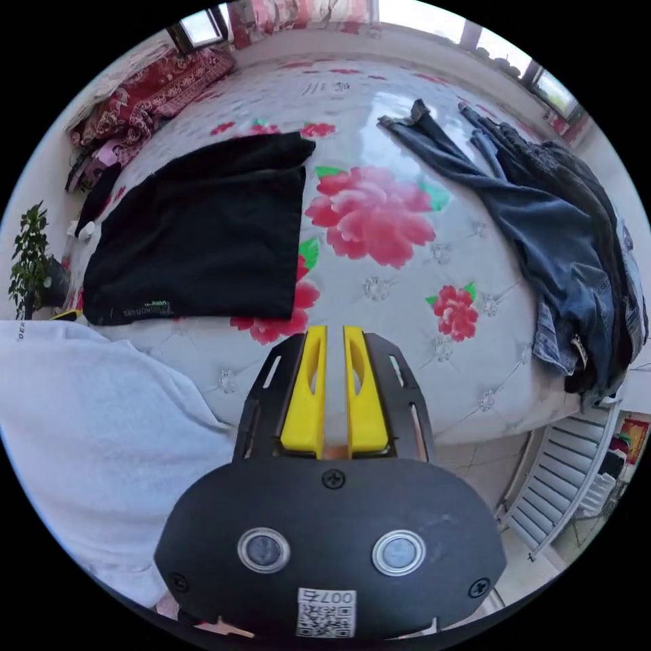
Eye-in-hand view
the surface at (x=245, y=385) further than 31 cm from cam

no

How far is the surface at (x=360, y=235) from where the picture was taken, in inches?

around 8.6 in

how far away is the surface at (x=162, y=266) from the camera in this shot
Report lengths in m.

around 0.225 m

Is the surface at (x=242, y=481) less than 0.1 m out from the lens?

yes

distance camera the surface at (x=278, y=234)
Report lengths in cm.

around 22.5 cm

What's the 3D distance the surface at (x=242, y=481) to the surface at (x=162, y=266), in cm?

around 33.5 cm

